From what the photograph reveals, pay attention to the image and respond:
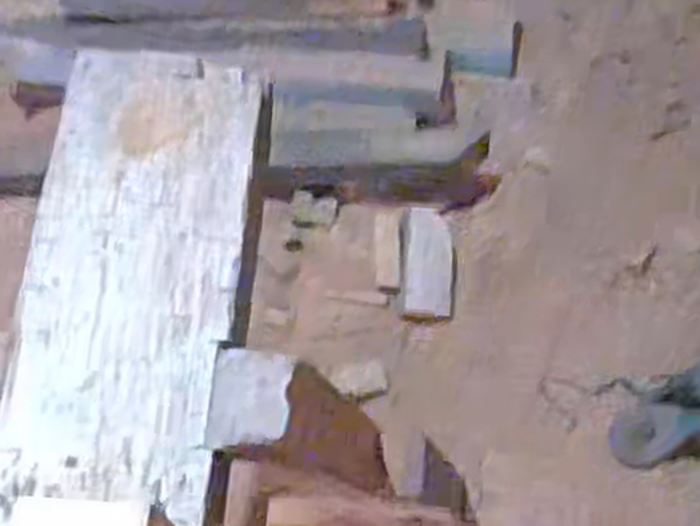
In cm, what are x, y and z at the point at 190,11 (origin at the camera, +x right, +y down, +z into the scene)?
(-26.6, -42.0, 173.4)

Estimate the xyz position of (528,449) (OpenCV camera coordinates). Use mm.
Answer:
(288, 300, 1627)

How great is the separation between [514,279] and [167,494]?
109.0 centimetres

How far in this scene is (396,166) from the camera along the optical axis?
175.8 cm

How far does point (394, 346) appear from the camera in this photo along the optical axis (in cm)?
165.8

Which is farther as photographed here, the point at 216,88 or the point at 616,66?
the point at 616,66

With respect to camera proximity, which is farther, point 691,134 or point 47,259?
point 691,134

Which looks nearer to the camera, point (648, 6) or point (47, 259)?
point (47, 259)

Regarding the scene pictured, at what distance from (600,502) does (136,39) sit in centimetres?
105.9

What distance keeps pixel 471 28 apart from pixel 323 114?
0.962 ft

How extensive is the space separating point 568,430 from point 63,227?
106.7 centimetres

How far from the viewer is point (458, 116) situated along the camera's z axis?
1.737m

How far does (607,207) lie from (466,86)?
1.056 feet

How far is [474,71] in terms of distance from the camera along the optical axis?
1.746m

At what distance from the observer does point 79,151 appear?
0.771 m

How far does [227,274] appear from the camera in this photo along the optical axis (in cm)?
72.3

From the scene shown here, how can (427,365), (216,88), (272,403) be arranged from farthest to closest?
(427,365)
(216,88)
(272,403)

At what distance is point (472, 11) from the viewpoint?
5.711 feet

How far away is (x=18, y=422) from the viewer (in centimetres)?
69.0

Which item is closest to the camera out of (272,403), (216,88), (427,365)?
(272,403)

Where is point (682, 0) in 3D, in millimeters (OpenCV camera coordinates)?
(586, -464, 1766)

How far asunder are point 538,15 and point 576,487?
80.8cm

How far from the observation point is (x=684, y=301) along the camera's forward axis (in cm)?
161.5
